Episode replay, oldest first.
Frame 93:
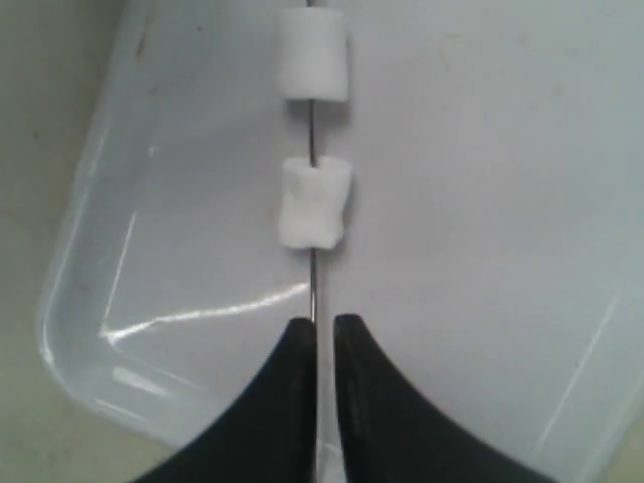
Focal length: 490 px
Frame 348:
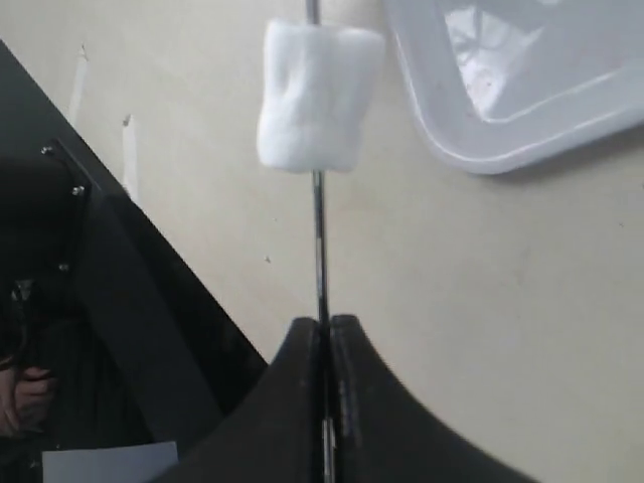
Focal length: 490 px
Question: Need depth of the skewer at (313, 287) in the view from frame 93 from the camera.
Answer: 16.7 centimeters.

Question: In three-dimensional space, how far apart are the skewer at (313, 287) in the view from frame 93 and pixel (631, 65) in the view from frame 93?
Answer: 11.8 centimeters.

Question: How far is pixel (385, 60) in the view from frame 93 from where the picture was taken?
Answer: 15.3 centimeters.

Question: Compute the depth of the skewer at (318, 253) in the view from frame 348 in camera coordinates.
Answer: 24.4 centimeters.

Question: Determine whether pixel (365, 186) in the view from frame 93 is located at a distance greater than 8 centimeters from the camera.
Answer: Yes.

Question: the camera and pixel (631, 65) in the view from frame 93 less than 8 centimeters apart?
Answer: No.

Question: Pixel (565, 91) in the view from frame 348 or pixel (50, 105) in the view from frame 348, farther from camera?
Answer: Pixel (50, 105) in the view from frame 348.

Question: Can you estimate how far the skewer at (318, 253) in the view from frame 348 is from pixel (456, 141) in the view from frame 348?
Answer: 8.7 centimeters.

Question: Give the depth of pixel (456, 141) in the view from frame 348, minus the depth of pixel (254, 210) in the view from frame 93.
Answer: 2.8 centimeters.

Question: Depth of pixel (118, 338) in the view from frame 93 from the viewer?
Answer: 17.8 centimeters.

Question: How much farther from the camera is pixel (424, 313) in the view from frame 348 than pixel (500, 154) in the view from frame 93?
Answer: 5.2 centimeters.

